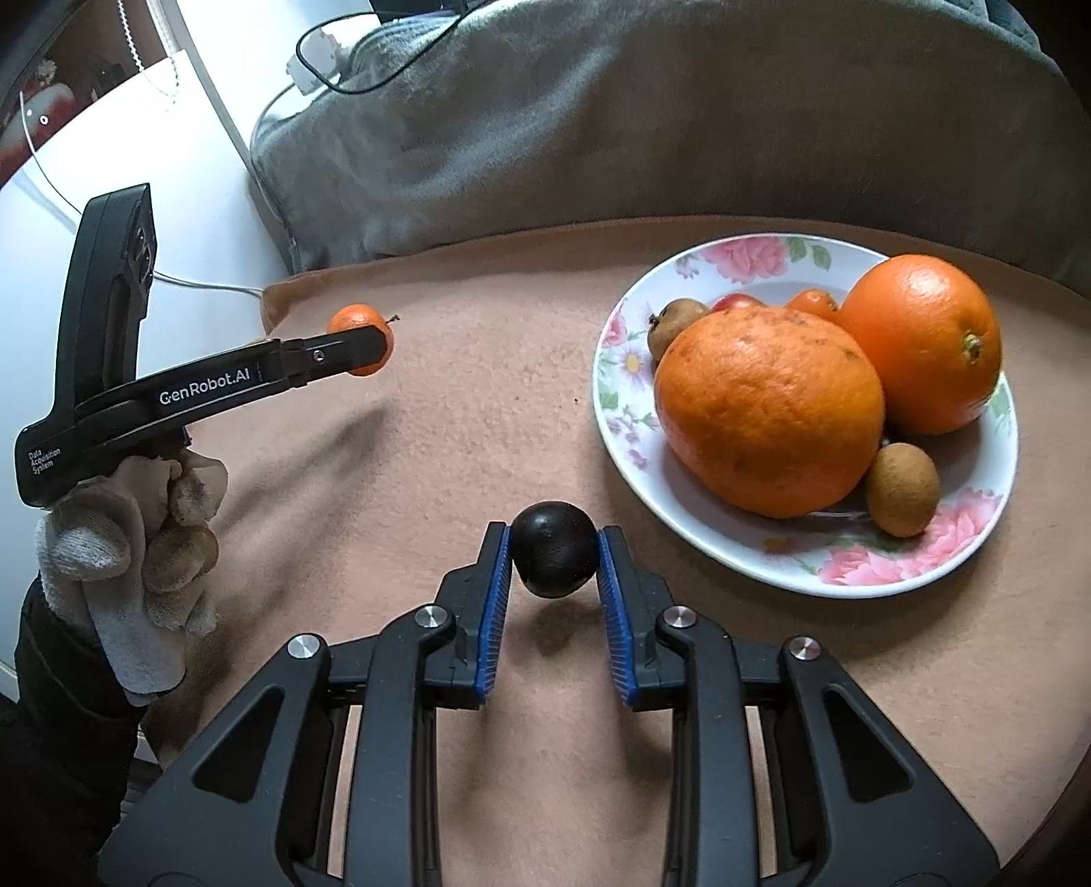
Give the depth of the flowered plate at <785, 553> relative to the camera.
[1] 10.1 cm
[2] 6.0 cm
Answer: [1] 10.1 cm
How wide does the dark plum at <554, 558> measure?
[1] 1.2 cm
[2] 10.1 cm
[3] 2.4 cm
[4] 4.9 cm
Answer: [3] 2.4 cm
